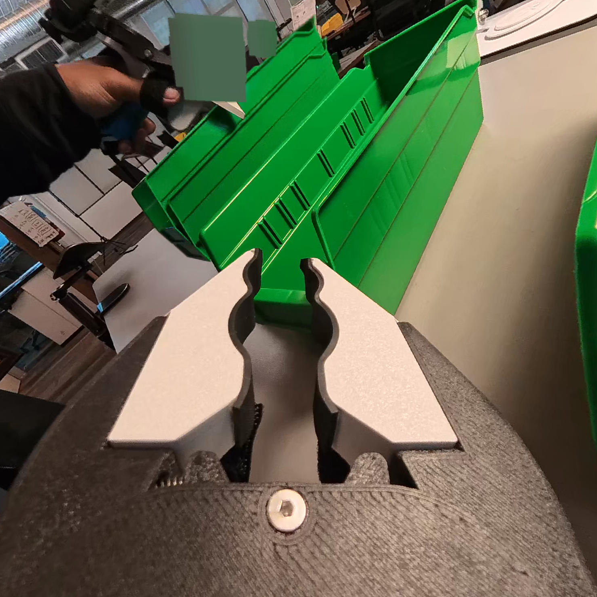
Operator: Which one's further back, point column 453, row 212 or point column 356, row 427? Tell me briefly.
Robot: It would be point column 453, row 212.
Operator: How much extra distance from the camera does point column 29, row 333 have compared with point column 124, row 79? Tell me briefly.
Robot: Point column 29, row 333 sits 3.847 m further back.
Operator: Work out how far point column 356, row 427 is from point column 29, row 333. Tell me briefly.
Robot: Close to 5.418 m.
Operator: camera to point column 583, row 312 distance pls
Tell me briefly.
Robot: 0.076 m.
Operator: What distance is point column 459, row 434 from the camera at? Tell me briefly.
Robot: Point column 459, row 434 sits about 0.069 m away.
